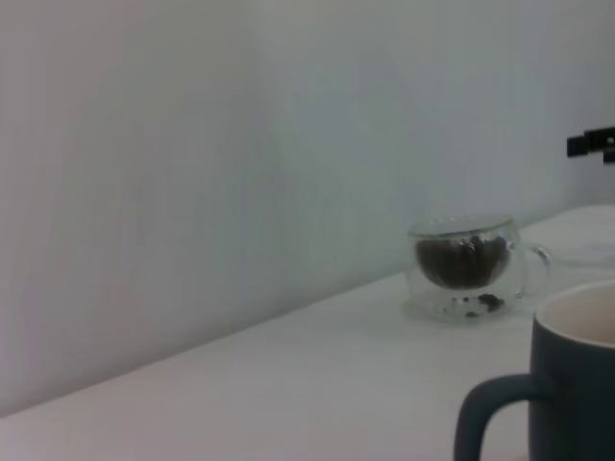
- Is the point at (389,42) farther from the camera than the point at (356,335), or is it the other way around?
= point at (389,42)
- What margin of depth does the point at (524,135) have over the point at (318,66)? Use inches. Leave out the unit.
= 8.0
- In this picture, how far from the camera is the point at (263,152)? Use inches. Leave out the unit.
= 22.2
